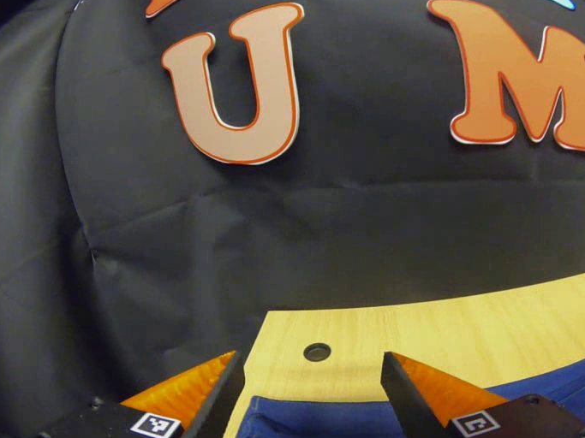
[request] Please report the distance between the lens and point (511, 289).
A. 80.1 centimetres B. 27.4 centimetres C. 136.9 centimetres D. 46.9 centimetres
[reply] D
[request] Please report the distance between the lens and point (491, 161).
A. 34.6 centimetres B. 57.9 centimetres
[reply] A
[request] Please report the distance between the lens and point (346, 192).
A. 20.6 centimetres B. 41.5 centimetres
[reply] B
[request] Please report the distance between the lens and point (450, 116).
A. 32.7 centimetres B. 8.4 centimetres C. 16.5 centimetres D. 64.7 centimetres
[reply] A
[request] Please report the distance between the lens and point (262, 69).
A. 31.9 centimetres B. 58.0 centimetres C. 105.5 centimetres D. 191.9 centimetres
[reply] A
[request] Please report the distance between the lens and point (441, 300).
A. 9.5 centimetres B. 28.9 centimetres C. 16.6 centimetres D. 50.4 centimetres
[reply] D
